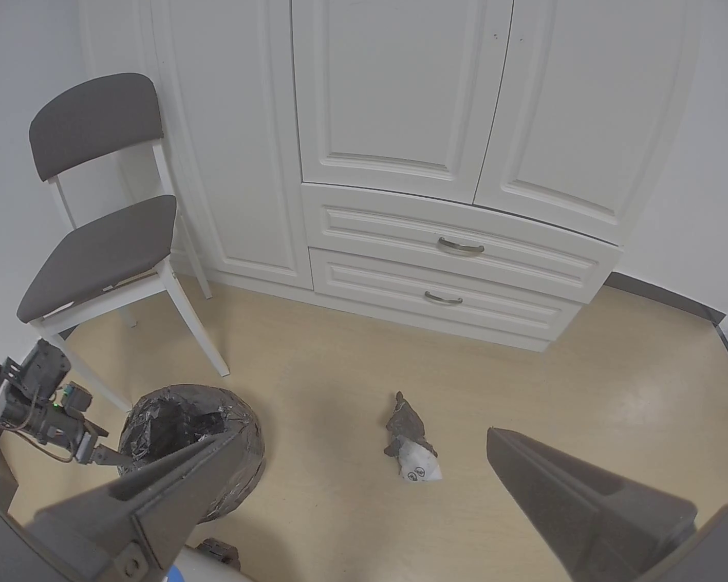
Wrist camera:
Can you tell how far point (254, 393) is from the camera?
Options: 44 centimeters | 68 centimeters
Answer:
68 centimeters
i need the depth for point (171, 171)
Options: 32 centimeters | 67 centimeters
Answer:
67 centimeters
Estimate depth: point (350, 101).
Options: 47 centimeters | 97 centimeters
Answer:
47 centimeters
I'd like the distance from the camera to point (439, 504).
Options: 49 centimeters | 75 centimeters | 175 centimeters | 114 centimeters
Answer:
49 centimeters
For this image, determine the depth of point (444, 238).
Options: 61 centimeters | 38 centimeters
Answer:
61 centimeters
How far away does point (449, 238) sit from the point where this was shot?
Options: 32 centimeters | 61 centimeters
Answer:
61 centimeters
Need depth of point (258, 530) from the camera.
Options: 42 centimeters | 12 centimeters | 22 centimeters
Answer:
42 centimeters
